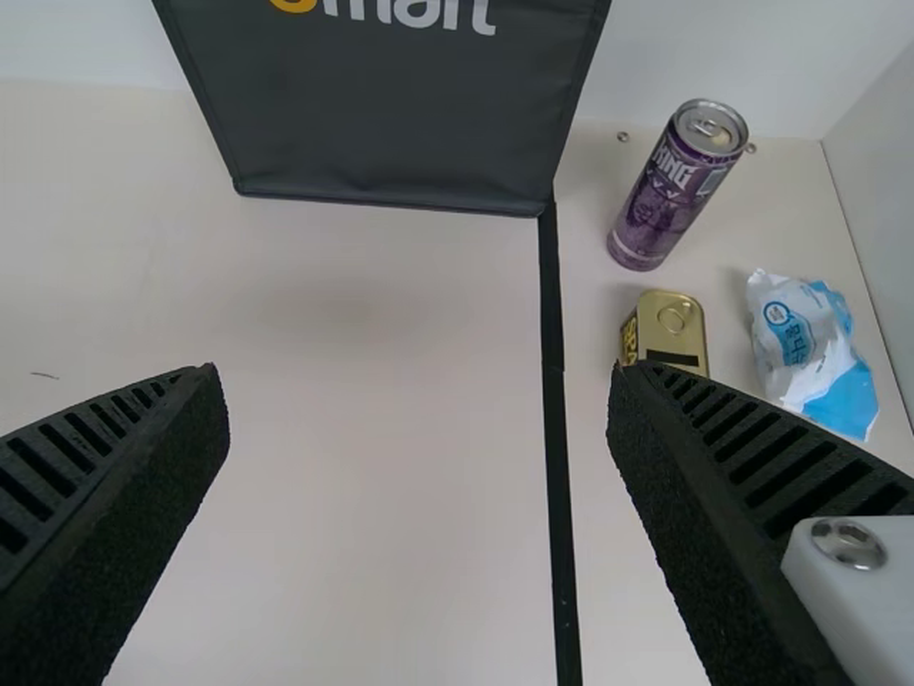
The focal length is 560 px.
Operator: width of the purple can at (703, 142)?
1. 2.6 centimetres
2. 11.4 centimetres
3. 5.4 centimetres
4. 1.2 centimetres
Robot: 3. 5.4 centimetres
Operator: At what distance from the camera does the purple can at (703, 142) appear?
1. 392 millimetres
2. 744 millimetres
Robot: 1. 392 millimetres
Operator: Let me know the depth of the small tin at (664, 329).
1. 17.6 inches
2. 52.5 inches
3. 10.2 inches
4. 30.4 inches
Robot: 1. 17.6 inches
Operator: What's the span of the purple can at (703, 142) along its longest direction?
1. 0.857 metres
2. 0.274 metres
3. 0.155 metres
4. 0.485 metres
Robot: 3. 0.155 metres
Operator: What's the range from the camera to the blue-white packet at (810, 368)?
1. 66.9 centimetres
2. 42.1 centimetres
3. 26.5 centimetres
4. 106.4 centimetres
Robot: 2. 42.1 centimetres
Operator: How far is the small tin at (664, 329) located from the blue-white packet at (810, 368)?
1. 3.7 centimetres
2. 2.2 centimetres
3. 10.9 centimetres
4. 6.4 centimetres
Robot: 3. 10.9 centimetres
